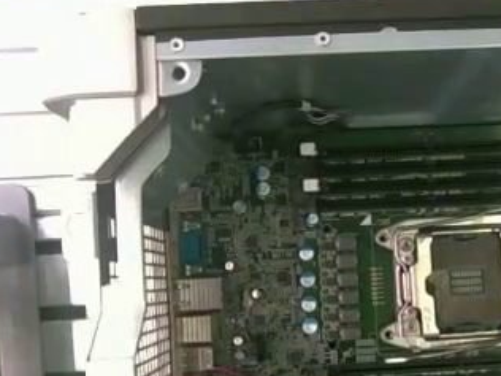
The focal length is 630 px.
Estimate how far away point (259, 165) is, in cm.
36.1
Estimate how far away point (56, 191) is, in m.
0.377
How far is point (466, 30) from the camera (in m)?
0.215
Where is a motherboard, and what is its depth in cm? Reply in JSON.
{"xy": [408, 302], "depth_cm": 35.6}
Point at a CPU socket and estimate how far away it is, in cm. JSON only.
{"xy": [468, 272], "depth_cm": 36.0}
